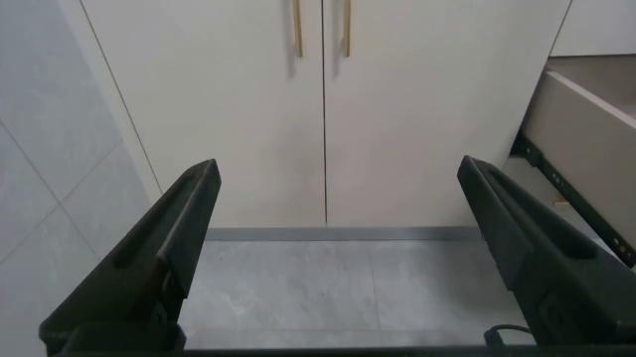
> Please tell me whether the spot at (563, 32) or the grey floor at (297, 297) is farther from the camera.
grey floor at (297, 297)
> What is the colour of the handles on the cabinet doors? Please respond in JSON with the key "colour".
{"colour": "gold"}
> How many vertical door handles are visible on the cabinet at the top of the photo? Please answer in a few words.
Two door handles.
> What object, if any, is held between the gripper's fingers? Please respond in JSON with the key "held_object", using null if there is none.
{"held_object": null}
